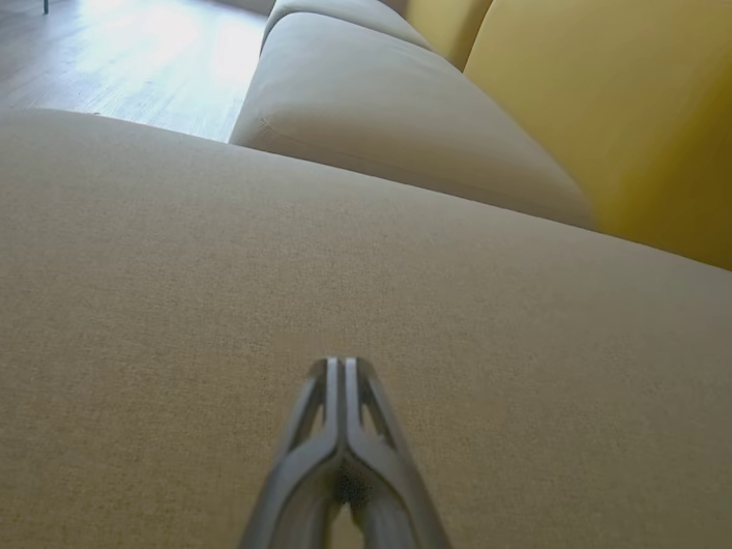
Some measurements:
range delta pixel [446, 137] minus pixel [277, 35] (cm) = -45.0
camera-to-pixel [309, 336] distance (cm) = 27.0
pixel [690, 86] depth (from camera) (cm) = 75.9
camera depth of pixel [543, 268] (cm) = 42.1
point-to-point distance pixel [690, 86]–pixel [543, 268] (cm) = 53.2
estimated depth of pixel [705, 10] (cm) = 79.7
